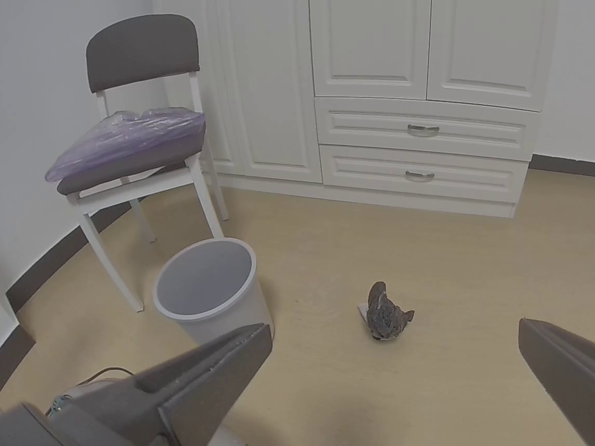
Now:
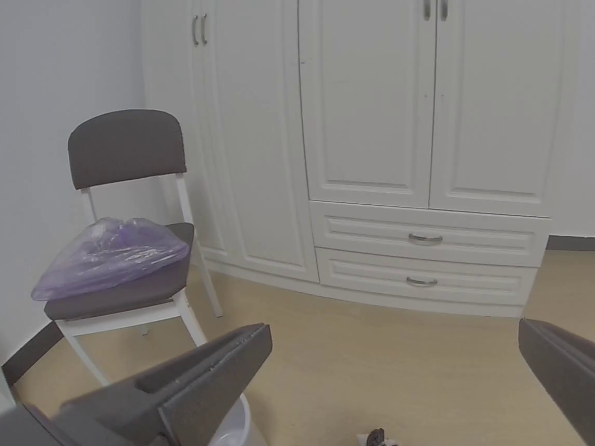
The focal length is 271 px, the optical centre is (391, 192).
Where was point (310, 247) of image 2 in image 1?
[314, 146]
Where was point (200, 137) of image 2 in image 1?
[210, 48]
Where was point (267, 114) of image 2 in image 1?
[276, 17]
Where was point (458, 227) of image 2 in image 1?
[454, 118]
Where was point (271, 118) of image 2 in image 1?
[280, 21]
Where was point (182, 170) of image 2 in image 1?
[195, 68]
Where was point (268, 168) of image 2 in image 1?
[275, 69]
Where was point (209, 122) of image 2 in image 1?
[219, 32]
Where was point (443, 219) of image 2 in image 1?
[440, 110]
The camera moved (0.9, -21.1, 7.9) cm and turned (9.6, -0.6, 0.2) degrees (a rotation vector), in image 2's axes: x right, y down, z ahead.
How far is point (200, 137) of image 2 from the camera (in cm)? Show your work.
Same point in image 1: (210, 48)
Lens distortion: too large to triangulate
Estimated depth ≈ 89.0 cm
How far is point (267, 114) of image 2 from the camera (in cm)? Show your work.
Same point in image 1: (276, 17)
Lens distortion: too large to triangulate
Estimated depth ≈ 81.3 cm
